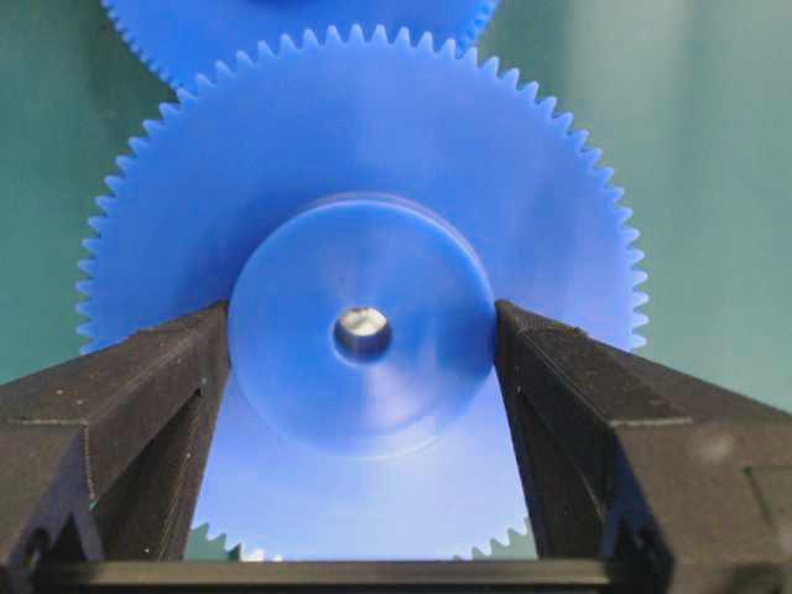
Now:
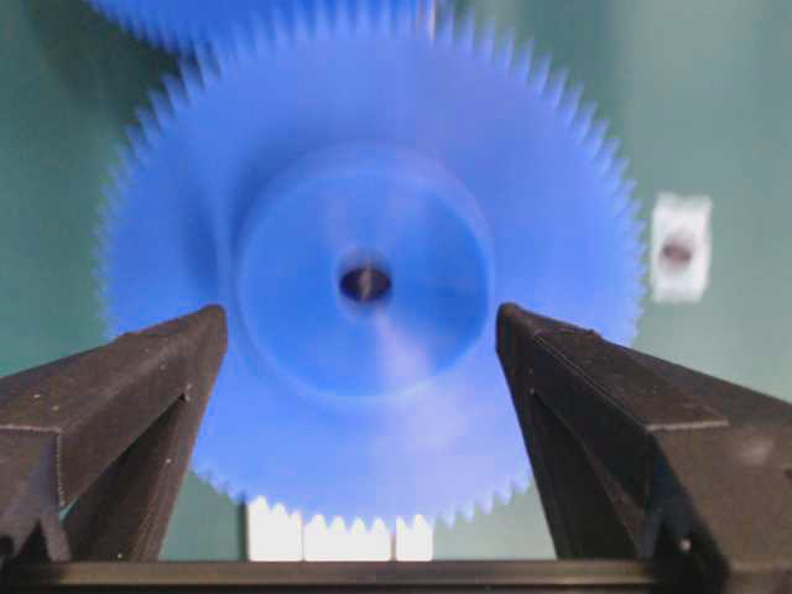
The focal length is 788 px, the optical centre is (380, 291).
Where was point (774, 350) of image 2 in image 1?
hidden
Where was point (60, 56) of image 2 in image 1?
[116, 137]
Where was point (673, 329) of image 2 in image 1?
hidden
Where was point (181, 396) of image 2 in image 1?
on the gripper
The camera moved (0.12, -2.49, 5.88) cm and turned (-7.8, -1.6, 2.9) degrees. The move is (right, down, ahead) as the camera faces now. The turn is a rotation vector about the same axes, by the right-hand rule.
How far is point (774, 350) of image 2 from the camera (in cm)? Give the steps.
Same point in image 1: hidden, so can't triangulate
Depth ≈ 25.8 cm
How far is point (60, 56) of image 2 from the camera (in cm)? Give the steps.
Same point in image 1: (116, 137)
Lens distortion: small
With the camera's turn undone = (116, 137) rotated by (7.8, 1.6, -2.9) degrees = (121, 38)
Parallax in x = 121 - 60 = 61 px
Pixels from centre = 121 - 380 = -259 px
Depth = (focal length * move right - pixels from centre * move ahead) / parallax = (788 * 0.12 - (-259) * 5.88) / 61 = (94.56 - (-1522.92)) / 61 = 1617.48 / 61 = 26.5 cm
